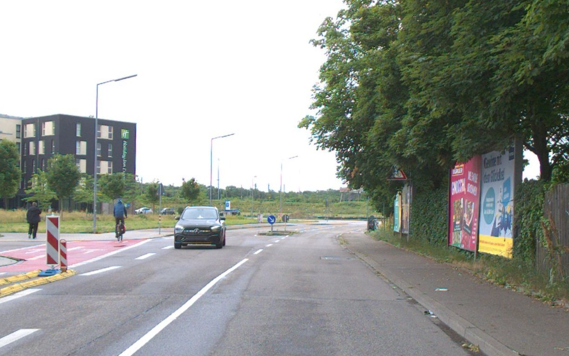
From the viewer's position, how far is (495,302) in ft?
38.3

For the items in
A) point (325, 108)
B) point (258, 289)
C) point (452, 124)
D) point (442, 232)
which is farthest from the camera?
point (325, 108)

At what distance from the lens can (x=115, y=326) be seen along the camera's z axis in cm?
955

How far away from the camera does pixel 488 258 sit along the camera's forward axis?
59.4 ft

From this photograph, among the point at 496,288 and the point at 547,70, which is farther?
the point at 496,288

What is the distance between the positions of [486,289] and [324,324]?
4.94 metres

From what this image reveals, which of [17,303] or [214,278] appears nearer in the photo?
[17,303]

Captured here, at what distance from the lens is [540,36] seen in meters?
10.0

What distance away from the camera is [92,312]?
35.1 feet

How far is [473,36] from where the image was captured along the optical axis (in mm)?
11966

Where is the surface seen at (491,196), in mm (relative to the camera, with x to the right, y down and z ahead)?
(5338, 455, 19246)

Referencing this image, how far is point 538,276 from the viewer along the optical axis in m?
13.0

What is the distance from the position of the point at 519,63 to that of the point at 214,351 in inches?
255

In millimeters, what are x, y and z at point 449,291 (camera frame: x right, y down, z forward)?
(3000, 1967, 13543)

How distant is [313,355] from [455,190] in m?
16.4

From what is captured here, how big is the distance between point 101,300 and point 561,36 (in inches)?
311

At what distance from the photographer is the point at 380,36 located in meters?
18.8

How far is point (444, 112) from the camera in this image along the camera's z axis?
50.6 ft

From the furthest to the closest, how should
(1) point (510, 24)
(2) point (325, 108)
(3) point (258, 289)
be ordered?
1. (2) point (325, 108)
2. (3) point (258, 289)
3. (1) point (510, 24)

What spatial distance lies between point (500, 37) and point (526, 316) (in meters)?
4.30

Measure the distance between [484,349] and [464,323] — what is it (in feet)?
4.22

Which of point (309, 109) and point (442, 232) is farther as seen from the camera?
point (309, 109)

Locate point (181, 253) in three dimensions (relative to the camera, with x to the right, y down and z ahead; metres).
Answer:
(-3.47, 2.44, 25.51)
